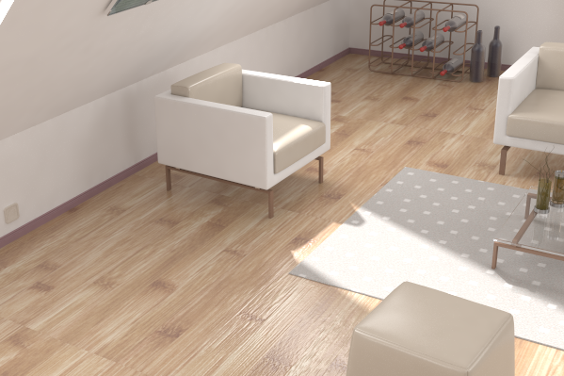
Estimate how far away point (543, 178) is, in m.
4.20
